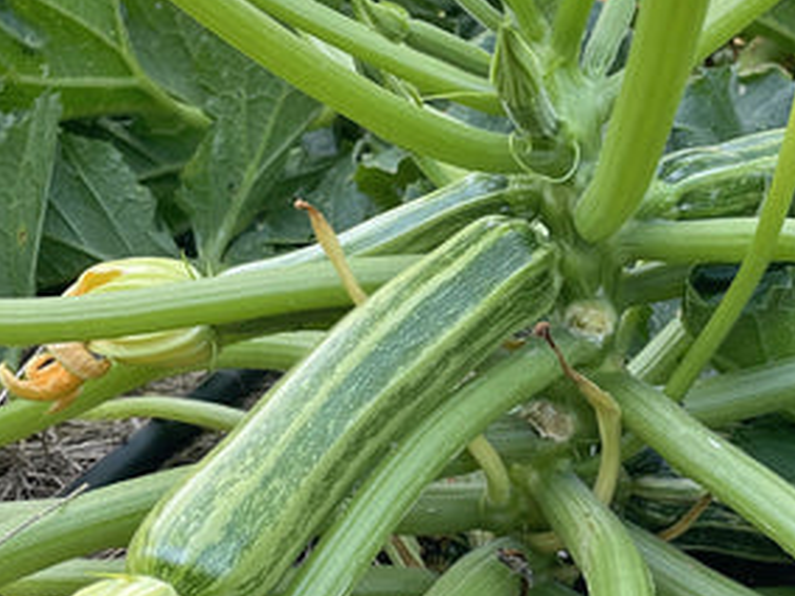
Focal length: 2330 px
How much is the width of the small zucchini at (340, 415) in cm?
4.1 cm
